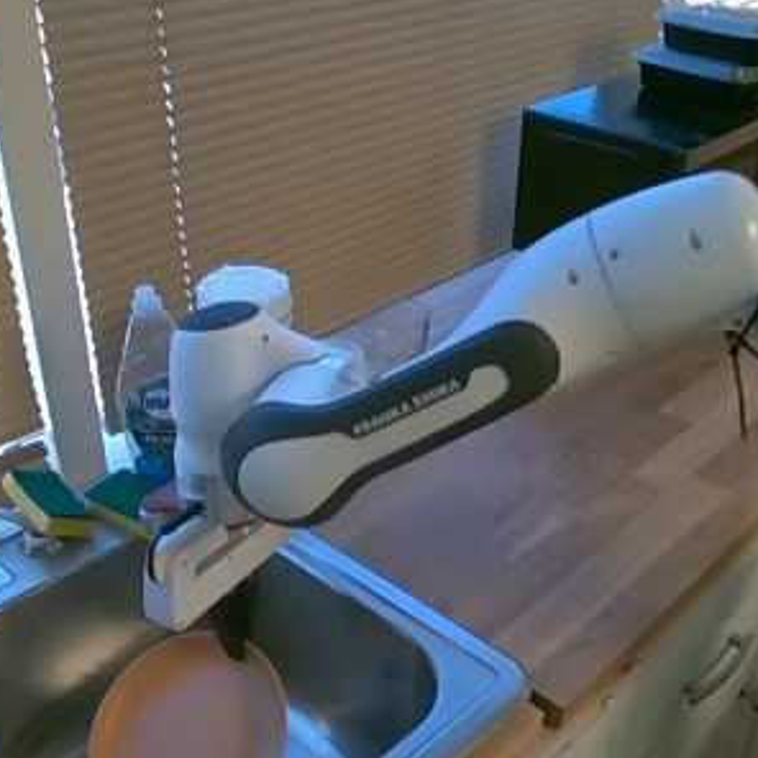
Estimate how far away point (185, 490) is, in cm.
88.2
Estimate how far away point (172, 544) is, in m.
0.86
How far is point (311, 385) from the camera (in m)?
0.80
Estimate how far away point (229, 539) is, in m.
0.91
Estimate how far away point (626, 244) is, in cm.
70.0
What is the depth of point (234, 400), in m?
0.83
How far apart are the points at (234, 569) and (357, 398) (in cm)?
26.3
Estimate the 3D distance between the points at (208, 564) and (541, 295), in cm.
37.7
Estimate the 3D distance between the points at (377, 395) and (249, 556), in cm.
28.3
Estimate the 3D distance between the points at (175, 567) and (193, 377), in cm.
15.9
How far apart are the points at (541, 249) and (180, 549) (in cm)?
38.1
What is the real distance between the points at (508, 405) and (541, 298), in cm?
7.9
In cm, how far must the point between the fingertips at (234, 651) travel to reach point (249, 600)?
6.0
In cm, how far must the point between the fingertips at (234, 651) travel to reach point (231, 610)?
6.6
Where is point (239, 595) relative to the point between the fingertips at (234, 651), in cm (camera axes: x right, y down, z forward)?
0.8, -6.2, -3.9
